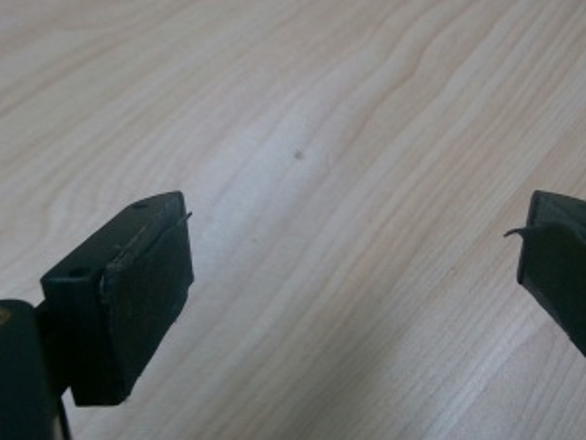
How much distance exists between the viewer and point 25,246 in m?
0.149

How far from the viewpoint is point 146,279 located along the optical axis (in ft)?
0.263

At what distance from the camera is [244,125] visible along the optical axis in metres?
0.177

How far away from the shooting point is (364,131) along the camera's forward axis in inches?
7.03

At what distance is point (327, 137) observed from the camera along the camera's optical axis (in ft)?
0.578

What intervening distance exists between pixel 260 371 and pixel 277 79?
0.412 feet

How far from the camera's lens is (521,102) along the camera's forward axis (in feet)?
0.638

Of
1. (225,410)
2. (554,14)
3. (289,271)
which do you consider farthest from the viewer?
(554,14)

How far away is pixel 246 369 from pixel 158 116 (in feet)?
0.358

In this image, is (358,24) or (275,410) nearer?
(275,410)

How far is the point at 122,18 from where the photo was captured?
0.203m

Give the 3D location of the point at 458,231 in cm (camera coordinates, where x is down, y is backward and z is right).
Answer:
(0.5, -15.8, 6.5)

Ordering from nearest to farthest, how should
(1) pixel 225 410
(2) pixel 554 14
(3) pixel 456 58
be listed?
(1) pixel 225 410
(3) pixel 456 58
(2) pixel 554 14

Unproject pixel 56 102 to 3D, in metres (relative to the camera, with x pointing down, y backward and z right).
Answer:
(-0.048, -0.178, -0.097)

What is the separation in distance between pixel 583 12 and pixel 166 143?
25.1cm

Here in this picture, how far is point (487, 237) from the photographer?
6.22 inches

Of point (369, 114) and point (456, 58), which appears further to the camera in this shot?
point (456, 58)

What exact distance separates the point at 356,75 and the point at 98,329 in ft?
0.536

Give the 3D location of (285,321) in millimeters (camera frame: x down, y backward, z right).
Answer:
(34, -140, -2)

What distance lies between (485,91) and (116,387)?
7.78 inches

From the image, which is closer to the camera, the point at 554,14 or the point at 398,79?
the point at 398,79

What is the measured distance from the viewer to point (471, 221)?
161 millimetres

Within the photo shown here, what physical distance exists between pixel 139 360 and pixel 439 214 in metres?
0.123
